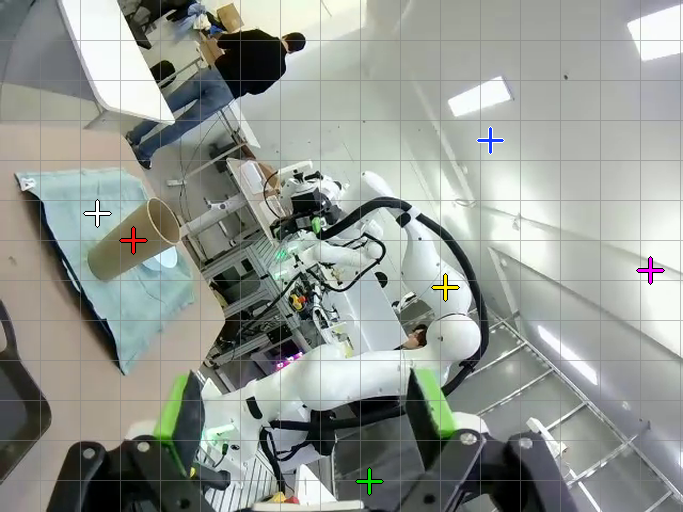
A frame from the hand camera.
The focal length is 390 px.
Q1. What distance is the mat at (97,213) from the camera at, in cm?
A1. It's about 65.6 centimeters away.

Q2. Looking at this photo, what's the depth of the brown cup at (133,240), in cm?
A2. It's about 55.2 centimeters away.

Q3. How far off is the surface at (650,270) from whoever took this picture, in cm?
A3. Maybe 155.7 centimeters.

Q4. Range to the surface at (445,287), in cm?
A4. Roughly 84.4 centimeters from the viewpoint.

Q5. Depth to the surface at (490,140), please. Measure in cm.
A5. Close to 275.5 centimeters.

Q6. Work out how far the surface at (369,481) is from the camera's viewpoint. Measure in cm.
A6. Maybe 330.6 centimeters.

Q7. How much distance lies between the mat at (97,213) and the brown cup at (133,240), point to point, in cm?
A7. About 19.1 centimeters, straight-line.

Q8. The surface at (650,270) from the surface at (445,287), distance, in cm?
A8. Close to 158.9 centimeters.

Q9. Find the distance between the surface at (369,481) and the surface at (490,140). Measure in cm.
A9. I get 322.2 centimeters.

